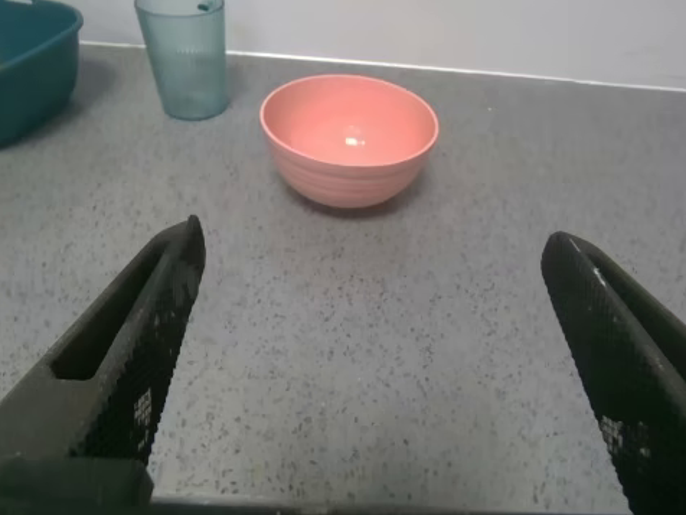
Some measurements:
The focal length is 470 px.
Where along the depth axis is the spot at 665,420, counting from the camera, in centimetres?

7.6 centimetres

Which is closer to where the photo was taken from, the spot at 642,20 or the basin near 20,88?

the basin near 20,88

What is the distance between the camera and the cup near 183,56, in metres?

0.453 metres

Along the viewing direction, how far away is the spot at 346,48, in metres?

0.627 metres

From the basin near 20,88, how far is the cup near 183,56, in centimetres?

14.7 centimetres

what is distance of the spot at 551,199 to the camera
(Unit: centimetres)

44.8 centimetres

